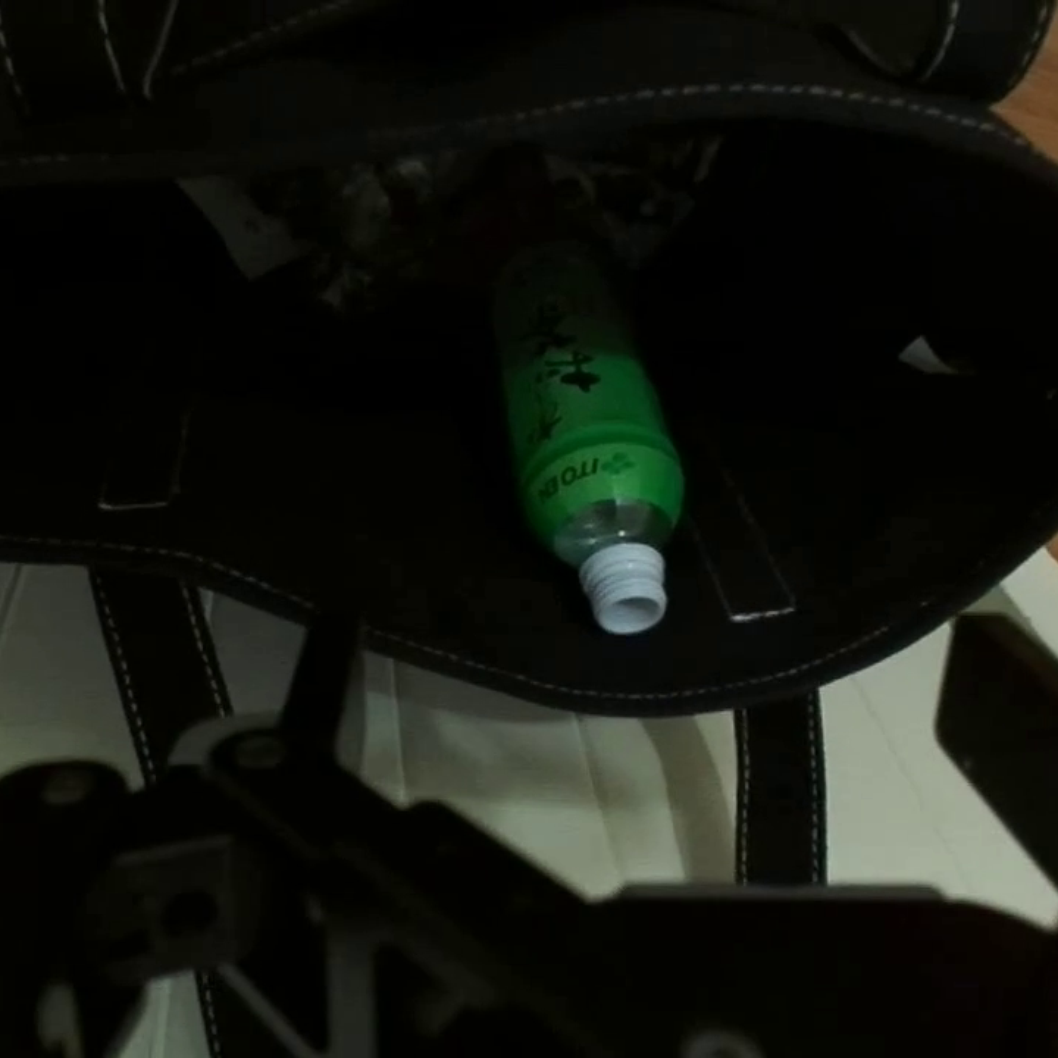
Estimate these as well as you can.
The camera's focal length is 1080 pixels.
[request] I'm curious how wide the green bottle is.
[reply] 62 mm.
